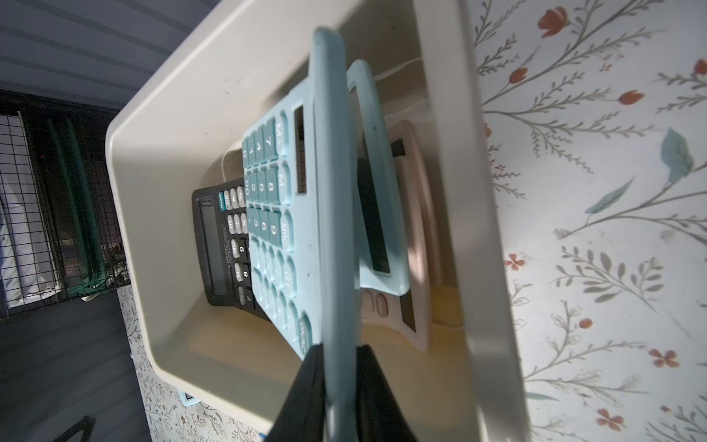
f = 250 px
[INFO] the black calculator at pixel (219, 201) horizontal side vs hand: Left
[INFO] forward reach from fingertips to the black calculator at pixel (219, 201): 16 centimetres
